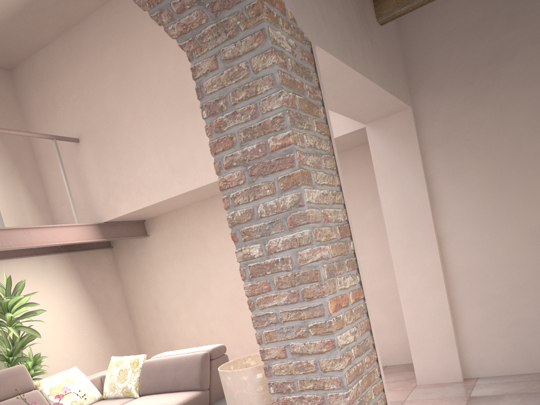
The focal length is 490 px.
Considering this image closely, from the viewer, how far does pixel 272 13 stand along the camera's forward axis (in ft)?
7.15

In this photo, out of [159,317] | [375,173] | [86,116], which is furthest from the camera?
[159,317]

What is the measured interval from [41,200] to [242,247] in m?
4.89

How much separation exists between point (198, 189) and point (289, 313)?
11.1ft

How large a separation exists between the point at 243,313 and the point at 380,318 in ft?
5.60

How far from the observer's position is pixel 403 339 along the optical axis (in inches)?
189

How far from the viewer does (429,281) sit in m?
3.96

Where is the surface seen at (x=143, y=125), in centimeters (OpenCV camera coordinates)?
(-131, -77, 554)

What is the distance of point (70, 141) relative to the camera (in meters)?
5.94

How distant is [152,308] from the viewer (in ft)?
21.3

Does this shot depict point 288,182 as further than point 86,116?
No

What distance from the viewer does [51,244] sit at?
5219 mm

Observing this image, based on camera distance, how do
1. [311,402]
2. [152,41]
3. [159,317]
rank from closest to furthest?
[311,402] < [152,41] < [159,317]

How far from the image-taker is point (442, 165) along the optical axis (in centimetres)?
402

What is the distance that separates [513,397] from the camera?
3196 mm

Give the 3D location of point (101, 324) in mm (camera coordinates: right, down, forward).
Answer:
(-2206, 1554, 6264)

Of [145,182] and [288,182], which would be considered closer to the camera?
[288,182]

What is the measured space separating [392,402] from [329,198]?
2.25m

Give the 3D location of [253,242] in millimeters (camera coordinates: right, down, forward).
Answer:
(-71, 174, 2164)

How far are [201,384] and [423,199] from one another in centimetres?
241

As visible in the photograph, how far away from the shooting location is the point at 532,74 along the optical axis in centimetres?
374

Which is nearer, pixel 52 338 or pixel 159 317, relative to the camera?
pixel 52 338

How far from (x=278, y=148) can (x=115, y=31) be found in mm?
4206
